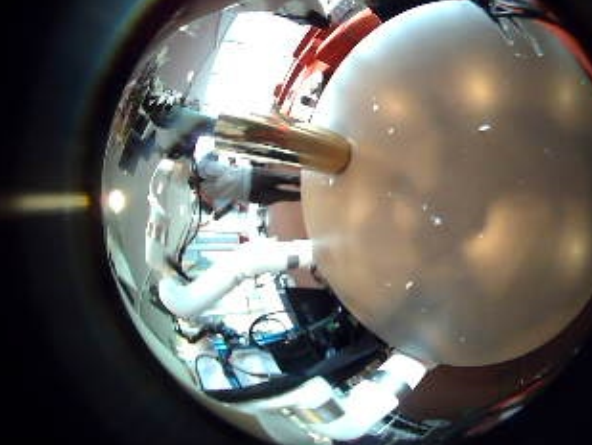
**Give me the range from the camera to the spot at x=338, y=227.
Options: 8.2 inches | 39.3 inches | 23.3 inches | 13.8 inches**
13.8 inches

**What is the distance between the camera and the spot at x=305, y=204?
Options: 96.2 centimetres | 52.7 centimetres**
52.7 centimetres

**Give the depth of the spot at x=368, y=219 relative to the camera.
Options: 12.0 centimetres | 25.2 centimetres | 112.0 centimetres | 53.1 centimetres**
25.2 centimetres

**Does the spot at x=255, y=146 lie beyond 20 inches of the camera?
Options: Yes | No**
No

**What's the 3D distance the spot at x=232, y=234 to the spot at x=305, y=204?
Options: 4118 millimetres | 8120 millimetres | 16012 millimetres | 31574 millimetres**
4118 millimetres

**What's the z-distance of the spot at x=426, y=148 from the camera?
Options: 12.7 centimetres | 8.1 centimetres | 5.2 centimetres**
12.7 centimetres

